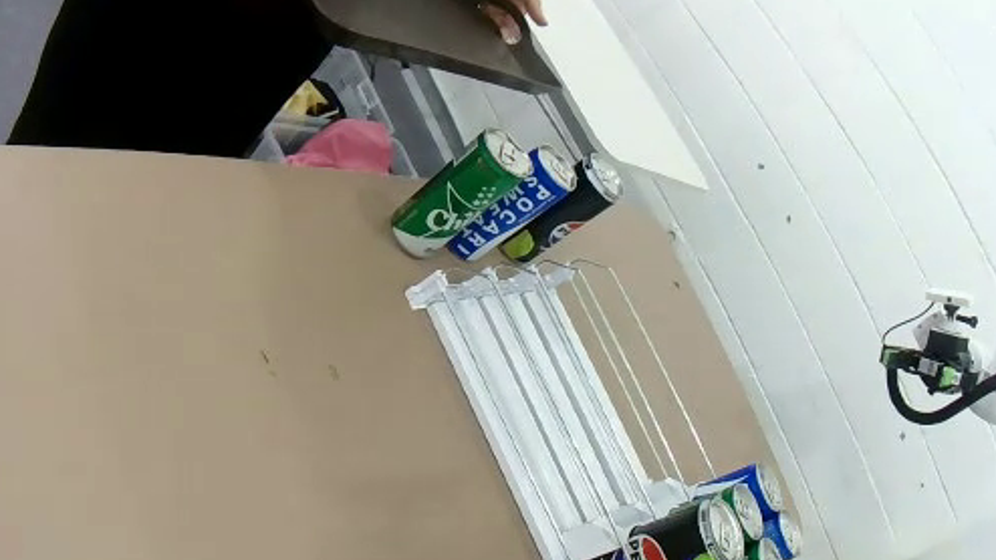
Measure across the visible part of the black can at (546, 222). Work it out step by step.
Real size ≈ 14.3 cm
Edge pixels: (507, 254), (614, 169)
Apparent size = √((614 − 507)² + (254 − 169)²) = 137 px
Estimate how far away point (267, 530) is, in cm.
42.2
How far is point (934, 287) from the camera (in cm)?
161.6
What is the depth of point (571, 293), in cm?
83.3
